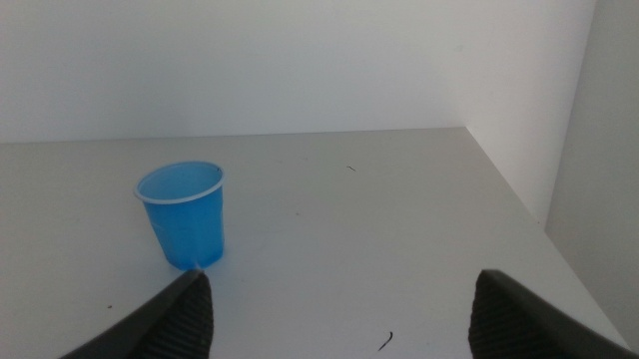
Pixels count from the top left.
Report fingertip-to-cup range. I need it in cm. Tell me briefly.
Something like 25.4 cm.

